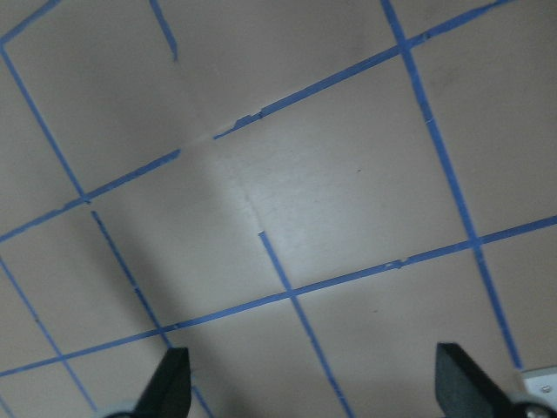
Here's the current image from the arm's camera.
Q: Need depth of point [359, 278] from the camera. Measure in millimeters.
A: 535 millimeters
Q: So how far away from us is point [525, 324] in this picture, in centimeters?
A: 49.9 centimeters
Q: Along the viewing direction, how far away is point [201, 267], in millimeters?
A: 596 millimeters
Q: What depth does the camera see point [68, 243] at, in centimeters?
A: 64.9 centimeters
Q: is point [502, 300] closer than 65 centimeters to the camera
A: Yes
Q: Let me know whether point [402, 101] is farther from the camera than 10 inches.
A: Yes
